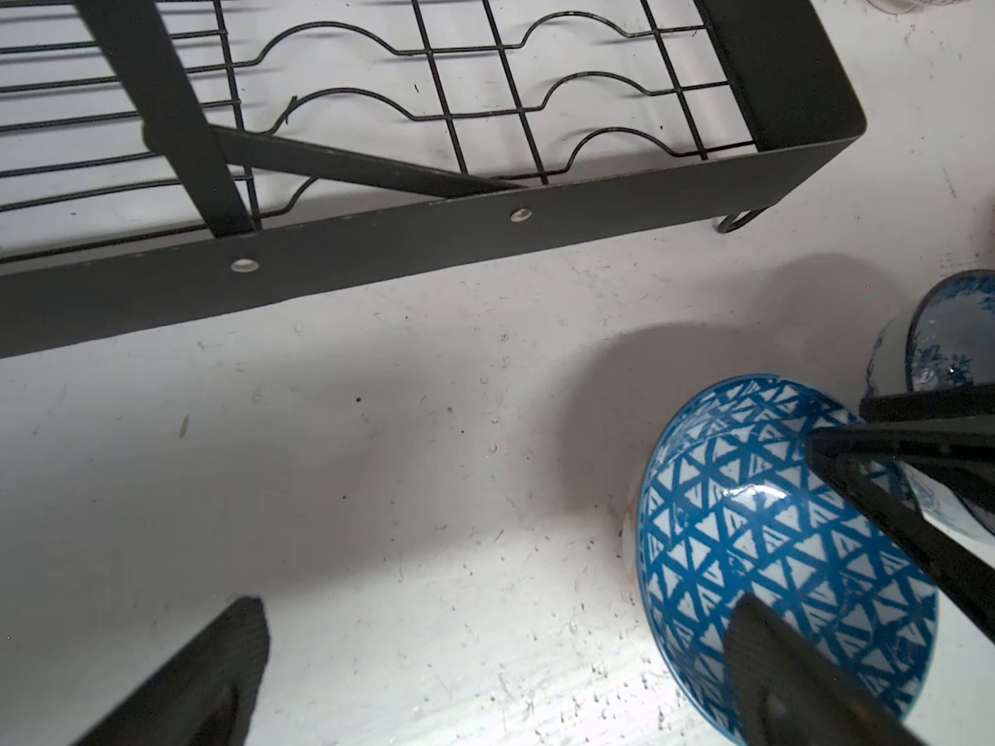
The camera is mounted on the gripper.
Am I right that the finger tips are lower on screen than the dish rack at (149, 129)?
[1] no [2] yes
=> [2] yes
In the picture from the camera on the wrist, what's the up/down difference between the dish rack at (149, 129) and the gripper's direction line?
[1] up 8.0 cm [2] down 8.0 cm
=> [1] up 8.0 cm
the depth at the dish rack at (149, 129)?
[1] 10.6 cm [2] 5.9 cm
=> [1] 10.6 cm
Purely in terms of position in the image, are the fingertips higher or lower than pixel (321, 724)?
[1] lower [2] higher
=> [2] higher
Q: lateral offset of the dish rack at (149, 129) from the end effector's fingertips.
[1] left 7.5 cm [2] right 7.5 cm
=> [1] left 7.5 cm
